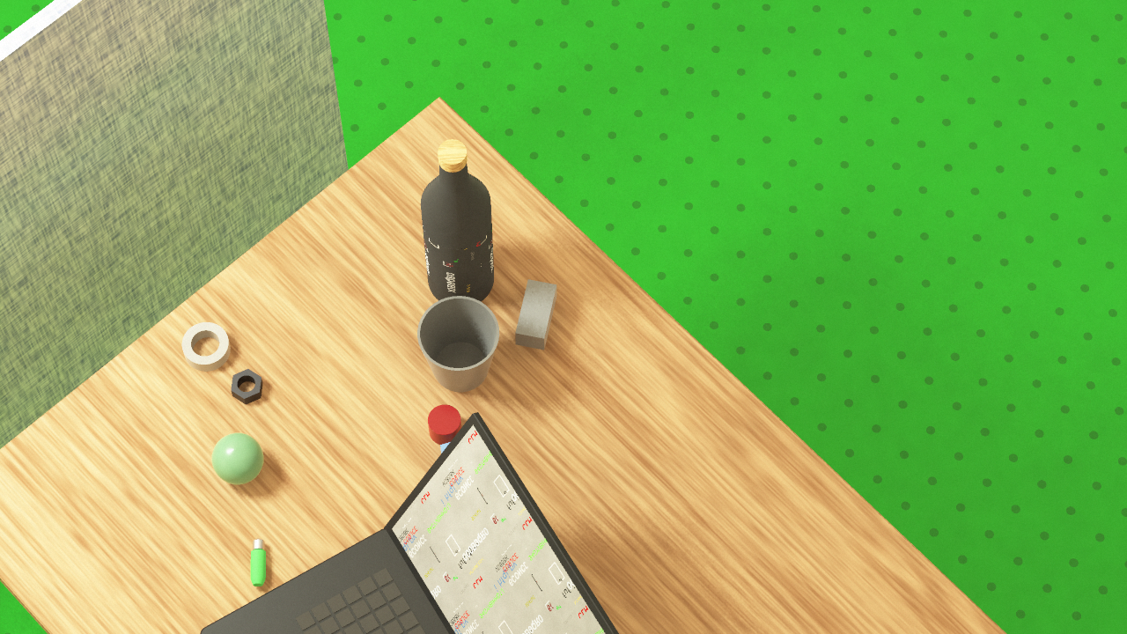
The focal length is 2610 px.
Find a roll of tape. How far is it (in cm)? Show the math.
Position in the image: (203, 333)
Edges: (200, 324), (212, 370)
Size in the image = √((212 − 200)² + (370 − 324)²) = 48 px
Physical size ≈ 5.6 cm
Distance from the camera = focal length × physical size / size in the image = 2610 × 5.6 / 48 = 304.5 cm
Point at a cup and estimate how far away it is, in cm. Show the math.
Position in the image: (459, 342)
Edges: (441, 384), (469, 298)
Size in the image = √((469 − 441)² + (384 − 298)²) = 90 px
Physical size ≈ 10.0 cm
Distance from the camera = focal length × physical size / size in the image = 2610 × 10.0 / 90 = 290.0 cm
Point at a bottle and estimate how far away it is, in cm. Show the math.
Position in the image: (457, 228)
Edges: (421, 222), (492, 219)
Size in the image = √((492 − 421)² + (222 − 219)²) = 71 px
Physical size ≈ 7.6 cm
Distance from the camera = focal length × physical size / size in the image = 2610 × 7.6 / 71 = 279.4 cm
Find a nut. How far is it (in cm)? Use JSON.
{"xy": [243, 379], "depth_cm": 291.7}
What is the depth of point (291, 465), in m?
2.88
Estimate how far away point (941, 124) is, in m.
3.85
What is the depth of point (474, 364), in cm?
283.6
